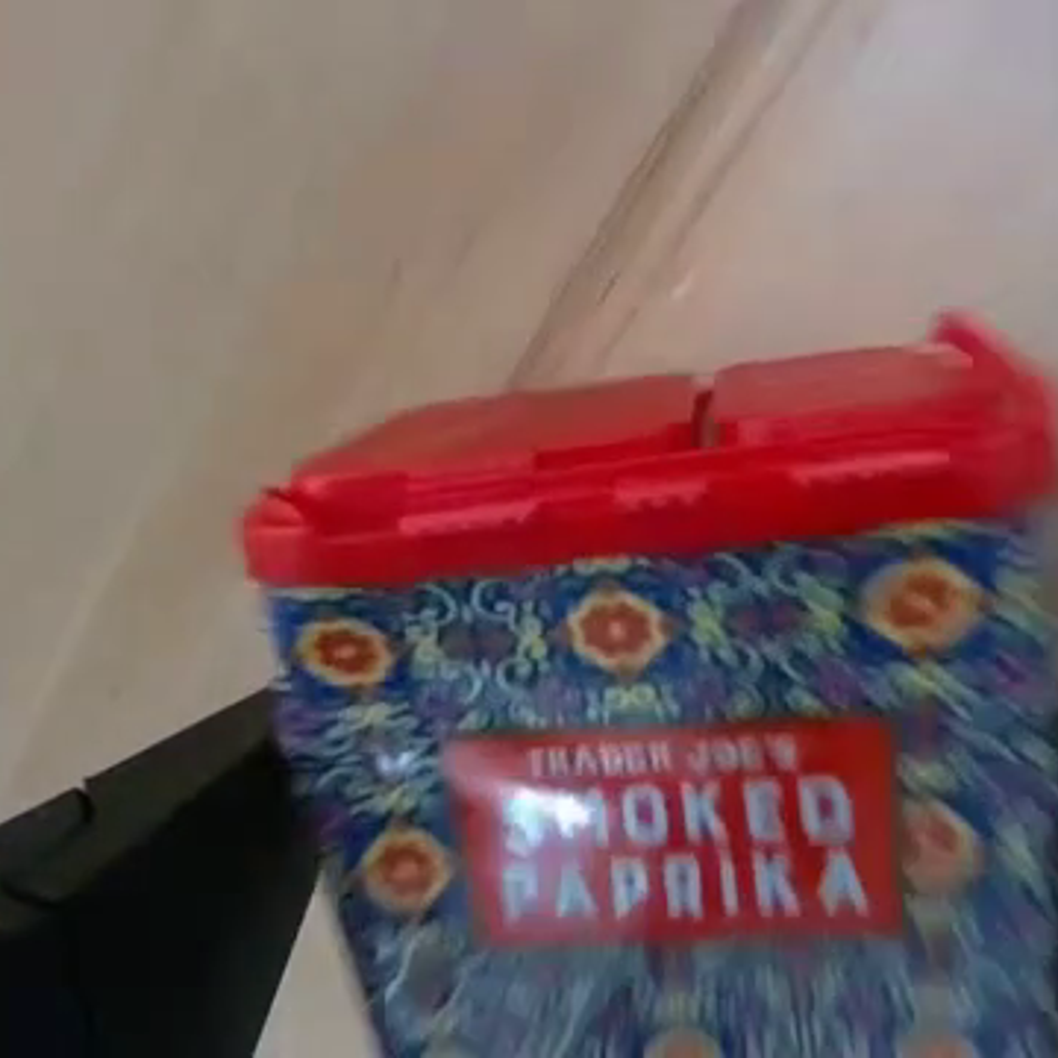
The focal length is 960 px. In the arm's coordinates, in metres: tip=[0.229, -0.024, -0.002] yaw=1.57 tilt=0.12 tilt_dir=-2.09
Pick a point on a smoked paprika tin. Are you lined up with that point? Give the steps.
Smoked paprika tin: at (662, 794)
Where the gripper would land: (669, 704)
Error right in the image ≈ 0.000 m
Error up in the image ≈ 0.007 m (measured parallel to the ground, though from here the point appears below the landing spot)
Image right, in the arm's axes = (cos(yaw), sin(yaw)) = (cos(1.57), sin(1.57)) = (0.001, 1.000)
Image up, in the arm's axes = (-sin(yaw), cos(yaw)) = (-1.000, 0.001)
Move = error right * image right + error up * image up = 0.000 * (0.001, 1.000) + 0.007 * (-1.000, 0.001) = (-0.007, 0.000) m
Target = tip + move = (0.229, -0.024) + (-0.007, 0.000) = (0.222, -0.024) m
Distance to move = sqrt((-0.007)^2 + 0.000^2) = 0.007 m
Lined up (within 0.02 m)? 0.007 < 0.02, so yes
